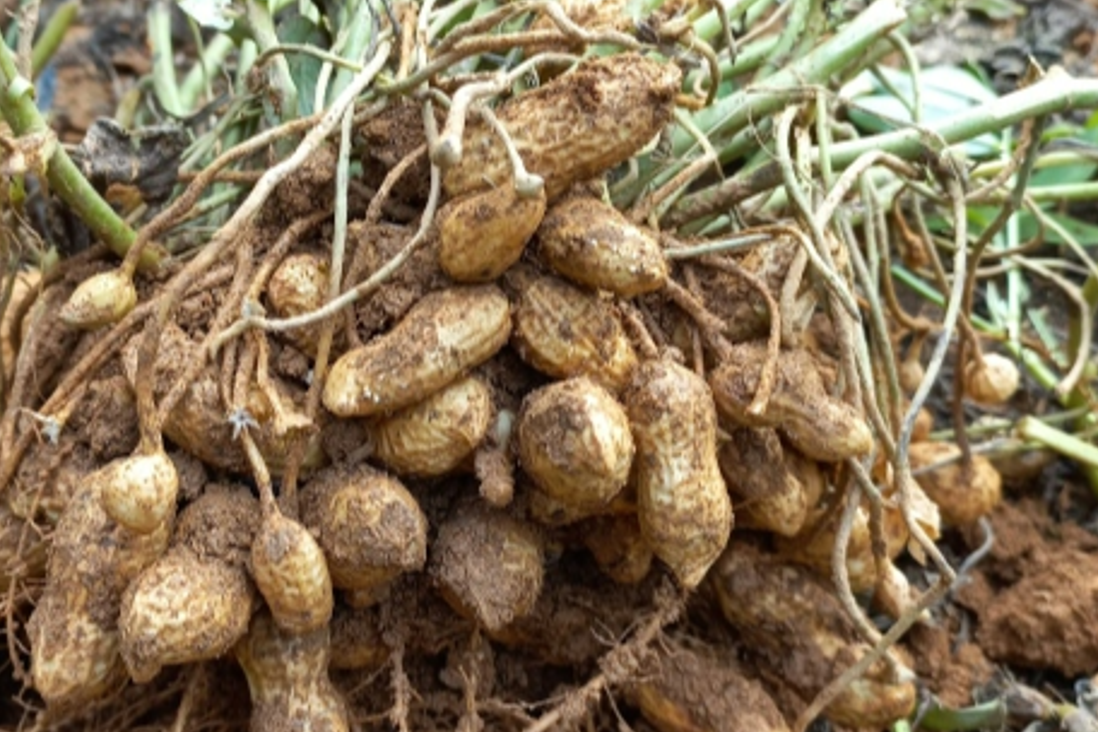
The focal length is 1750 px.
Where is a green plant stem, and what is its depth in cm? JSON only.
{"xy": [8, 78], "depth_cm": 28.1}
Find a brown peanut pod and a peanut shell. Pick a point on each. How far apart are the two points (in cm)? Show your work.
Brown peanut pod: at (85, 600), depth ≈ 27.6 cm
Peanut shell: at (571, 126), depth ≈ 28.0 cm
Offset across the image ≈ 10.8 cm
Depth offset = 28.0 − 27.6 = 0.4 cm
Straight-line distance = √(offset across the image² + depth offset²) = √(10.8² + 0.4²) = 10.8 cm
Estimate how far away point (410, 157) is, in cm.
29.1
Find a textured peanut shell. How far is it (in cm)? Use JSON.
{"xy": [677, 470], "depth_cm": 27.6}
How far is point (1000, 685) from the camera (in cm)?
33.3
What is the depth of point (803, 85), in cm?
31.2
